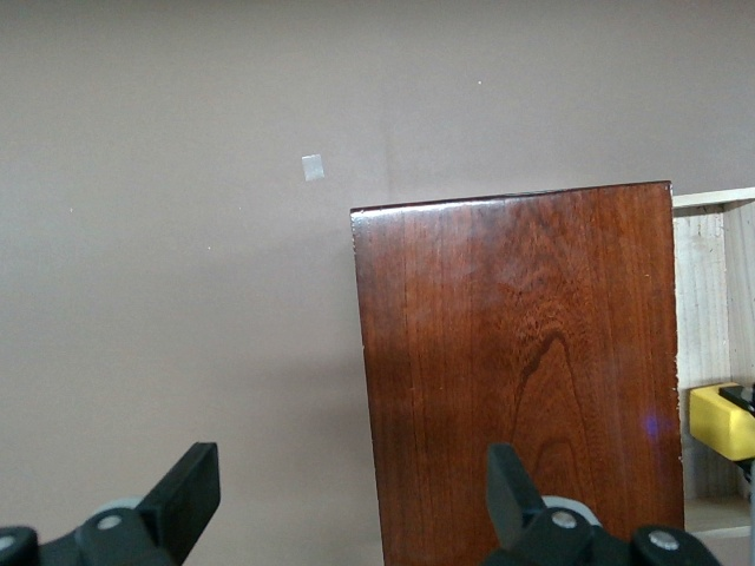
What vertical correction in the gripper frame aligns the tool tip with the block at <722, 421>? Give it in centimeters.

Move 8.4cm down.

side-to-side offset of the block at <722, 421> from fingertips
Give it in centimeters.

Looks like 32.6cm right.

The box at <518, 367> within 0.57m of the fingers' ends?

yes

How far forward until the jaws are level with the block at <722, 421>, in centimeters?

The block at <722, 421> is 25.0cm ahead.

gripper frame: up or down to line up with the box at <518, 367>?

You'd move down.

